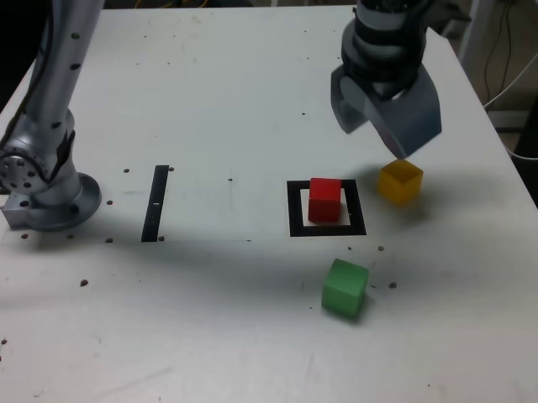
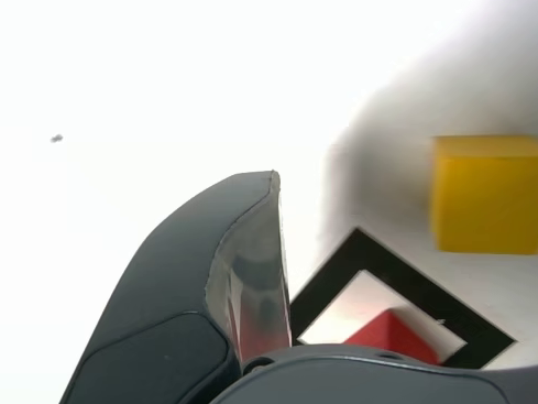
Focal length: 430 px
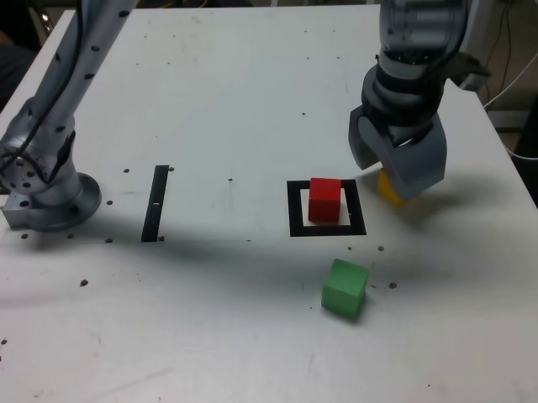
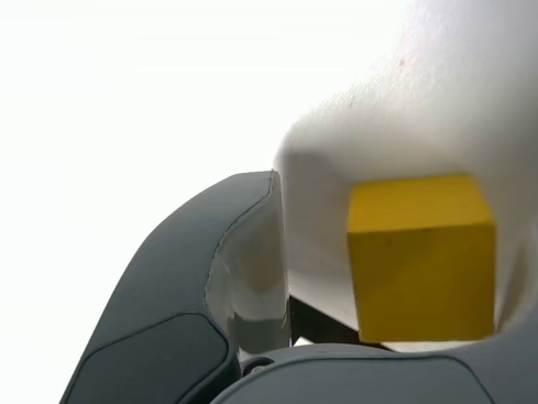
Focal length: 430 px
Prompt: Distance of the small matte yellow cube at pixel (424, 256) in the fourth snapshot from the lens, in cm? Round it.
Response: 12

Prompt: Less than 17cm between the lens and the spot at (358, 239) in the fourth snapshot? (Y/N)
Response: Y.

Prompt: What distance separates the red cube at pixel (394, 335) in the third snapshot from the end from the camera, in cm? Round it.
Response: 22

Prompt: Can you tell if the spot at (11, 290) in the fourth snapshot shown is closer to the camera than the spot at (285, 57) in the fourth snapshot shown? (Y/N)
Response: N.

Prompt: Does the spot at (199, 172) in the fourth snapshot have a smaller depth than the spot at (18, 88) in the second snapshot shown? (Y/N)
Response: Y.

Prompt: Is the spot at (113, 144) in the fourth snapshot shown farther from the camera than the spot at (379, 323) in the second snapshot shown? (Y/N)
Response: N.

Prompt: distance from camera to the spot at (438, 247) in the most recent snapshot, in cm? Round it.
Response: 12

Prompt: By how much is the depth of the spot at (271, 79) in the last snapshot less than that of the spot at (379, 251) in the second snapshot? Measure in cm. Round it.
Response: 7

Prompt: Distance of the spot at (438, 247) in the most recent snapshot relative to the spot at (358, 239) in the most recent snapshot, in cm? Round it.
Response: 2

